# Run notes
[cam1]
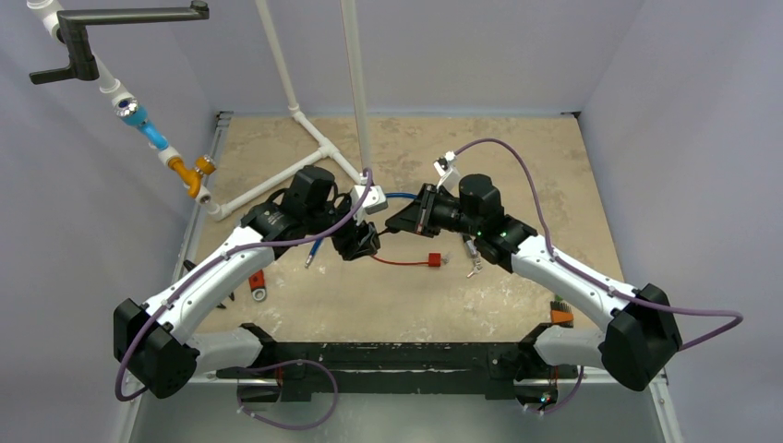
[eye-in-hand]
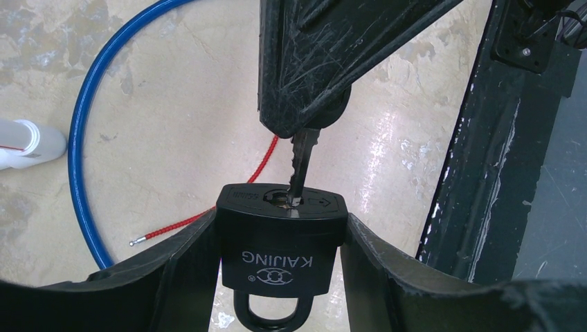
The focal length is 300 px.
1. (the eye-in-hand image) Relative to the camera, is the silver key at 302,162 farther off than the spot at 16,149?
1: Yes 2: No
2
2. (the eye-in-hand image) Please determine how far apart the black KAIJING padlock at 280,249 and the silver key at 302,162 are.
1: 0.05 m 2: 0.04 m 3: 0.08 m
2
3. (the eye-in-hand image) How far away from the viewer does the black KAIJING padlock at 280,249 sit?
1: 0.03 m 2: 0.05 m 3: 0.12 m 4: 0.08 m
3
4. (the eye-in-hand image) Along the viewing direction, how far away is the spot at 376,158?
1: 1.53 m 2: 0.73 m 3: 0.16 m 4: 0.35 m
4
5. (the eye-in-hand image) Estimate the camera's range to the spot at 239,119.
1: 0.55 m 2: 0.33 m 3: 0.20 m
2
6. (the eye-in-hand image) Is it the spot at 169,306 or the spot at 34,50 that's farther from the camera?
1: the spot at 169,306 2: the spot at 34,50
2
